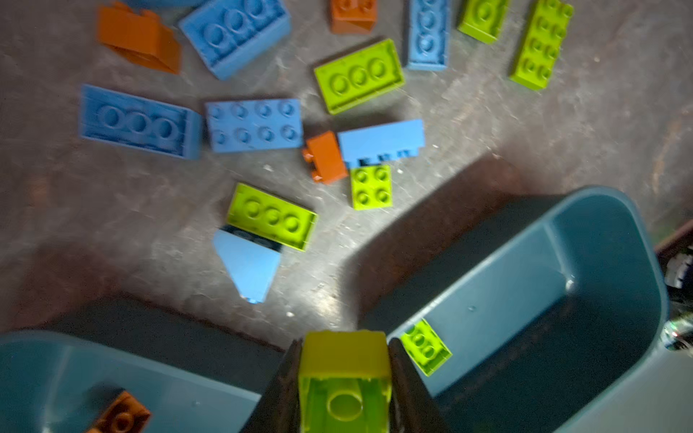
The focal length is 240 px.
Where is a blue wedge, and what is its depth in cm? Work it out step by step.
Location: (249, 265)
Opposite edges: (219, 256), (273, 276)
Size in the image = sqrt((273 - 219)^2 + (276 - 256)^2) = 58 px
Actual size: about 4.0 cm
Depth = focal length * actual size / size in the image = 240 * 4.0 / 58 = 16.6 cm
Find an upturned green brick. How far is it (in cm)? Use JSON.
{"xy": [272, 215], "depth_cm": 19.5}
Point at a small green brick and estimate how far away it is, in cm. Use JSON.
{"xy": [343, 378], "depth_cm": 8.1}
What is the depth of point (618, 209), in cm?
18.2
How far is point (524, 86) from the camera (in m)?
0.22
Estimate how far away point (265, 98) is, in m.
0.19
